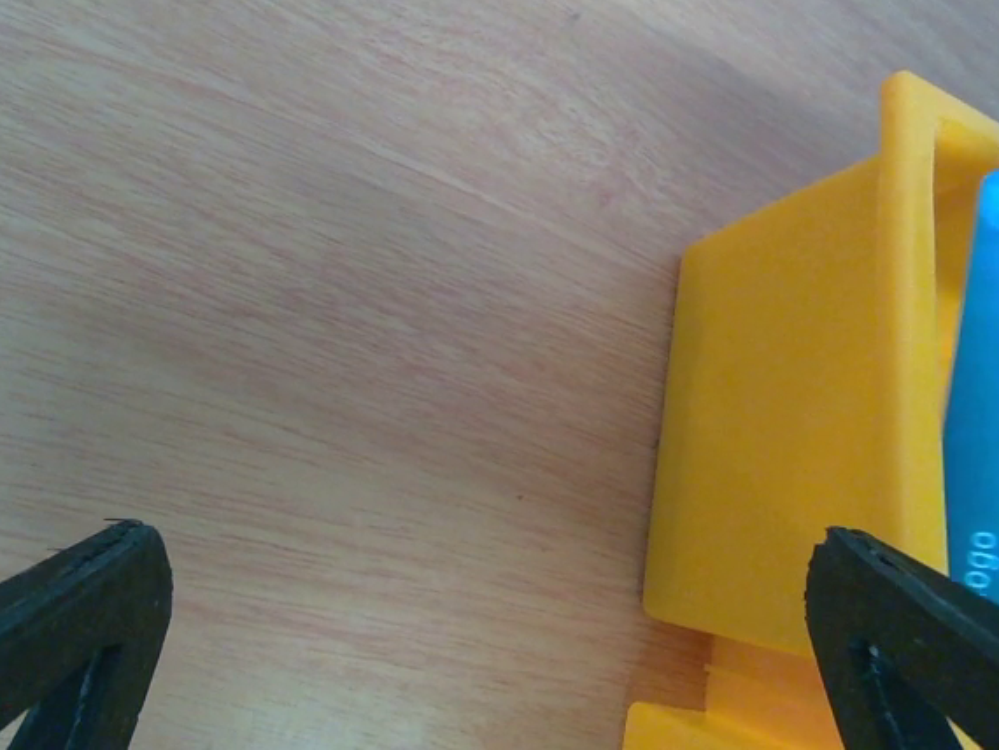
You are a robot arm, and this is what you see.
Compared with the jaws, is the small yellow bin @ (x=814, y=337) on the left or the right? Right.
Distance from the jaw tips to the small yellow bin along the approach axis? 2.1 inches.
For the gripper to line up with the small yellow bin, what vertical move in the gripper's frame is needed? 0.4 inches up.
